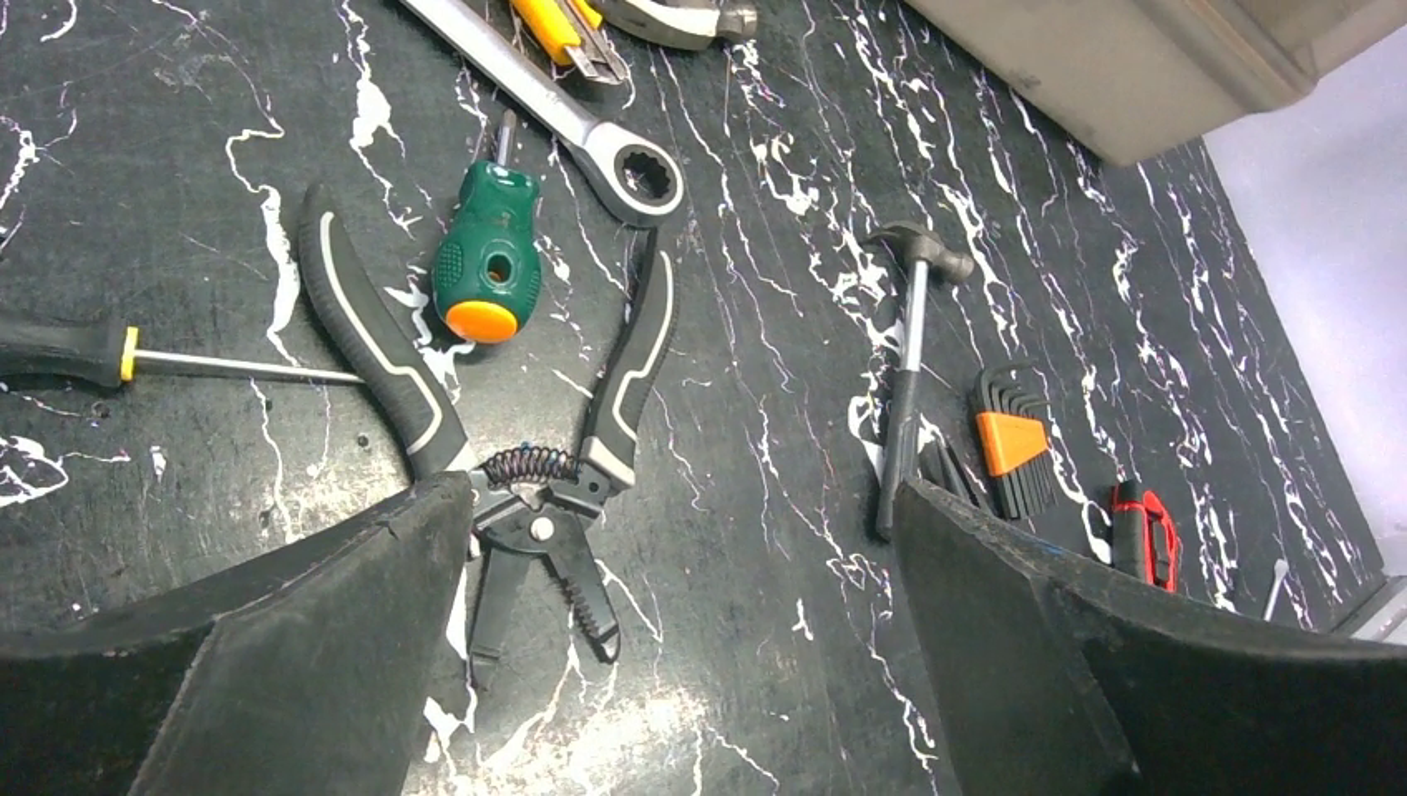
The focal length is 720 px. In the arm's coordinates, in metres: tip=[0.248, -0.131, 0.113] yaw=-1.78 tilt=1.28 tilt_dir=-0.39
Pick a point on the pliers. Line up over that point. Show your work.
Pliers: at (530, 526)
Where the gripper would land: (528, 549)
Offset right in the image: about 0.001 m
Offset up in the image: about 0.007 m
Image right, in the arm's axes = (cos(yaw), sin(yaw)) = (cos(-1.78), sin(-1.78)) = (-0.208, -0.978)
Image up, in the arm's axes = (-sin(yaw), cos(yaw)) = (0.978, -0.208)
Move = offset right * image right + offset up * image up = 0.001 * (-0.208, -0.978) + 0.007 * (0.978, -0.208) = (0.007, -0.002) m
Goal = tip + move = (0.248, -0.131) + (0.007, -0.002) = (0.255, -0.133) m
Distance to move = sqrt(0.007^2 + (-0.002)^2) = 0.007 m
Lined up before moving (within 0.02 m)? 0.007 < 0.02, so yes
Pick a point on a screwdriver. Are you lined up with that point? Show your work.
Screwdriver: at (80, 349)
Where the gripper would land: (528, 549)
Offset right in the image: about -0.121 m
Offset up in the image: about 0.039 m
Image right, in the arm's axes = (cos(yaw), sin(yaw)) = (cos(-1.78), sin(-1.78)) = (-0.208, -0.978)
Image up, in the arm's axes = (-sin(yaw), cos(yaw)) = (0.978, -0.208)
Move = offset right * image right + offset up * image up = -0.121 * (-0.208, -0.978) + 0.039 * (0.978, -0.208) = (0.063, 0.110) m
Goal = tip + move = (0.248, -0.131) + (0.063, 0.110) = (0.311, -0.021) m
Distance to move = sqrt(0.063^2 + 0.110^2) = 0.127 m
Lined up (within 0.02 m)? 0.127 >= 0.02, so no
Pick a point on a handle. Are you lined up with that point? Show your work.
Handle: at (349, 307)
Where the gripper would land: (528, 549)
Offset right in the image: about -0.063 m
Offset up in the image: about 0.065 m
Image right, in the arm's axes = (cos(yaw), sin(yaw)) = (cos(-1.78), sin(-1.78)) = (-0.208, -0.978)
Image up, in the arm's axes = (-sin(yaw), cos(yaw)) = (0.978, -0.208)
Move = offset right * image right + offset up * image up = -0.063 * (-0.208, -0.978) + 0.065 * (0.978, -0.208) = (0.077, 0.048) m
Goal = tip + move = (0.248, -0.131) + (0.077, 0.048) = (0.325, -0.083) m
Distance to move = sqrt(0.077^2 + 0.048^2) = 0.091 m
Lined up (within 0.02 m)? 0.091 >= 0.02, so no
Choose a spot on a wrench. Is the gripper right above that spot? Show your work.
Wrench: at (628, 166)
Where the gripper would land: (528, 549)
Offset right in the image: about 0.029 m
Offset up in the image: about 0.160 m
Image right, in the arm's axes = (cos(yaw), sin(yaw)) = (cos(-1.78), sin(-1.78)) = (-0.208, -0.978)
Image up, in the arm's axes = (-sin(yaw), cos(yaw)) = (0.978, -0.208)
Move = offset right * image right + offset up * image up = 0.029 * (-0.208, -0.978) + 0.160 * (0.978, -0.208) = (0.150, -0.062) m
Goal = tip + move = (0.248, -0.131) + (0.150, -0.062) = (0.398, -0.193) m
Distance to move = sqrt(0.150^2 + (-0.062)^2) = 0.162 m
Lined up (within 0.02 m)? 0.162 >= 0.02, so no
